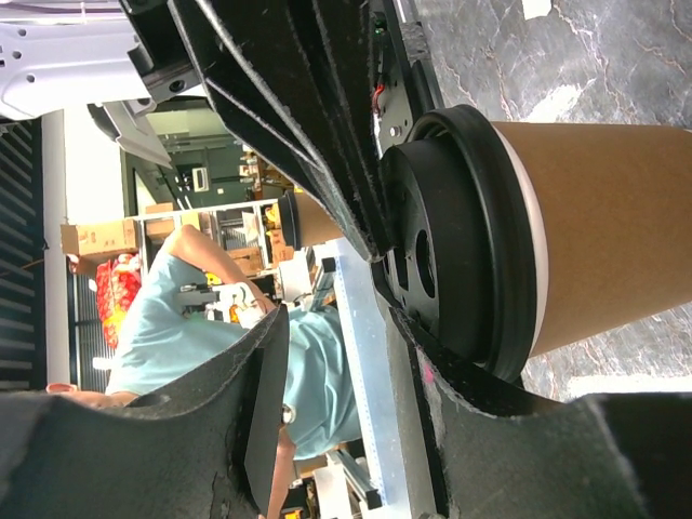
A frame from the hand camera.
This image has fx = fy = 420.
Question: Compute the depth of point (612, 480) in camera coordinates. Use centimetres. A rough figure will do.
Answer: 3 cm

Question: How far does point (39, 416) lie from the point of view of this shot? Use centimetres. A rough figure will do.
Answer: 3 cm

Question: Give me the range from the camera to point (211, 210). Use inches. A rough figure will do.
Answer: 147 in

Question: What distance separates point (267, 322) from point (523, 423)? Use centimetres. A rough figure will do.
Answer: 9 cm

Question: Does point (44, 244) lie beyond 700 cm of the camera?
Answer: no

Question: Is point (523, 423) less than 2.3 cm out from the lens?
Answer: no

